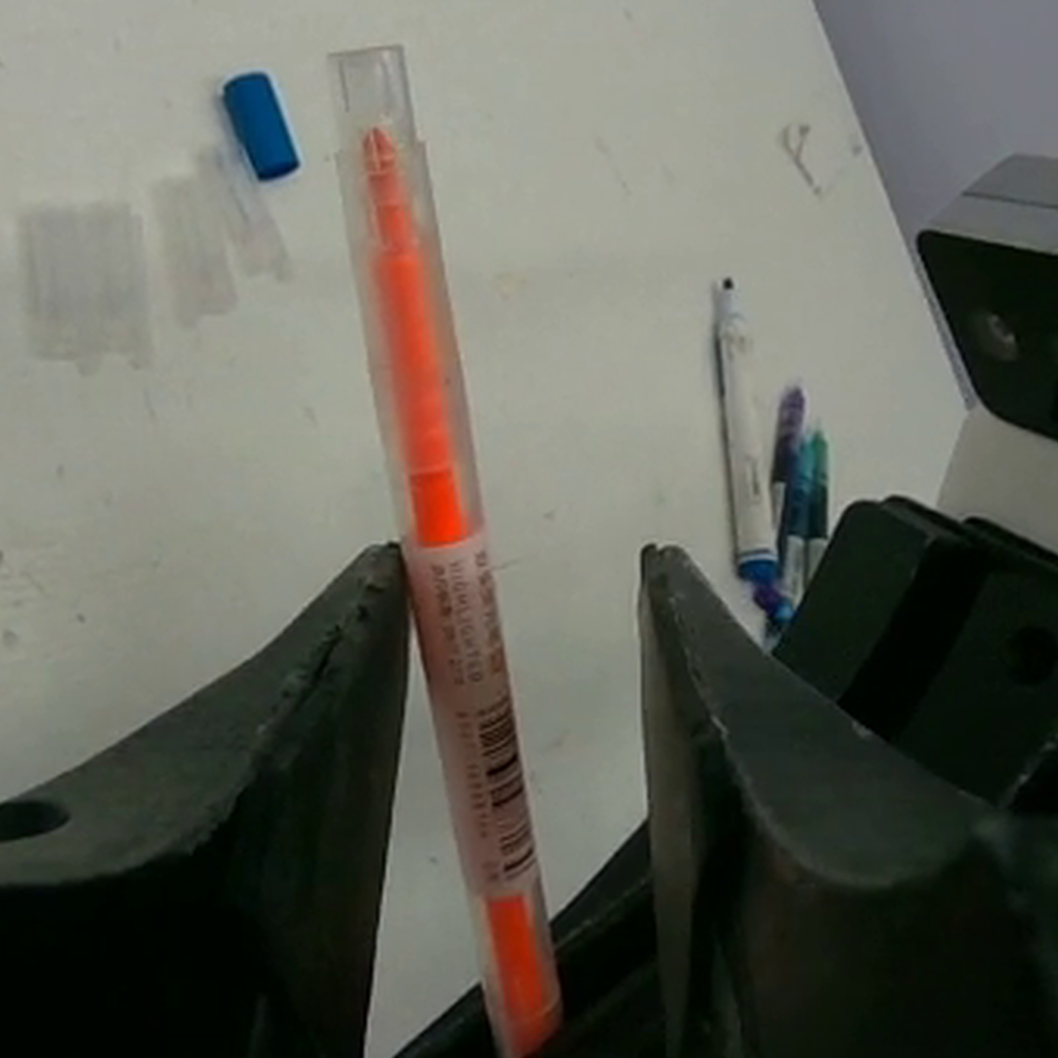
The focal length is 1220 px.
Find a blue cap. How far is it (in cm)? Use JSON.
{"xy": [256, 113], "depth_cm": 37.3}
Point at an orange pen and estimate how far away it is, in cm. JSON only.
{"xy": [387, 188], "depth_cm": 11.2}
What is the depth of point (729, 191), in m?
0.59
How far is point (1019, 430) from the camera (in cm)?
19.7
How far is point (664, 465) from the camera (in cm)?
48.0
